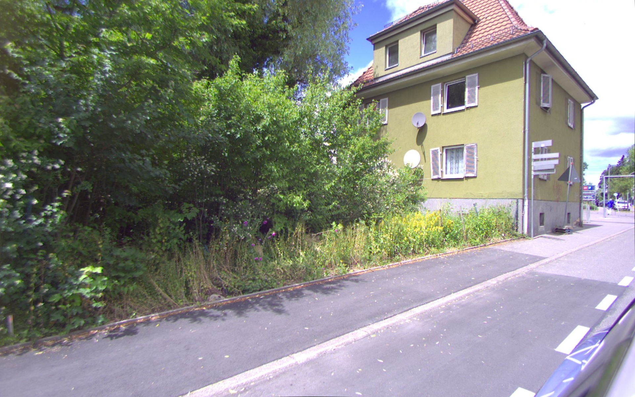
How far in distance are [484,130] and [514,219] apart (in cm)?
354

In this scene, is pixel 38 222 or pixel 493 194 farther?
pixel 493 194

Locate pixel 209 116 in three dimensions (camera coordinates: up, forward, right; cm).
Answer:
(148, 645, -203)

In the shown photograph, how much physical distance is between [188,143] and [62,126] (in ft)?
6.07

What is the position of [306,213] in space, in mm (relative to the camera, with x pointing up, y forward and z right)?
(-372, 6804, -141)

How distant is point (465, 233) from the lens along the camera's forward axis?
31.7 ft

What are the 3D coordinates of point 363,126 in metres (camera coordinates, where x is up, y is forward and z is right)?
(1.83, 9.16, 1.39)

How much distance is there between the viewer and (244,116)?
6010 millimetres

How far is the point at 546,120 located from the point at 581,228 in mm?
6222

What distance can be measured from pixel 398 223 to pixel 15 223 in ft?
22.8

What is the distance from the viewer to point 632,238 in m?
12.6

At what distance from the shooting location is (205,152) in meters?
5.89

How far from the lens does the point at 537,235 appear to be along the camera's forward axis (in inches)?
491

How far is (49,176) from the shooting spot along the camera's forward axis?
4.27 meters

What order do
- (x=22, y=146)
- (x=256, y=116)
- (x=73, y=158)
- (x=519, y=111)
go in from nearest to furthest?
1. (x=22, y=146)
2. (x=73, y=158)
3. (x=256, y=116)
4. (x=519, y=111)

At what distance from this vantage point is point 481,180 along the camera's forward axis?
12982mm

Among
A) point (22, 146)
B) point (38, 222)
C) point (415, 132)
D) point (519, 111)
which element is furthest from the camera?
point (415, 132)

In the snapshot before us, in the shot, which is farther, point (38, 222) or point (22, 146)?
point (22, 146)

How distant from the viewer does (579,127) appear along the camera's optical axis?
16992mm

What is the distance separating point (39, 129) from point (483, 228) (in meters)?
11.1

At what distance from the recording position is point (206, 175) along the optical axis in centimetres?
552

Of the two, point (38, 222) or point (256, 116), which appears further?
point (256, 116)

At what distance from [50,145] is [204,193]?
2.76 metres
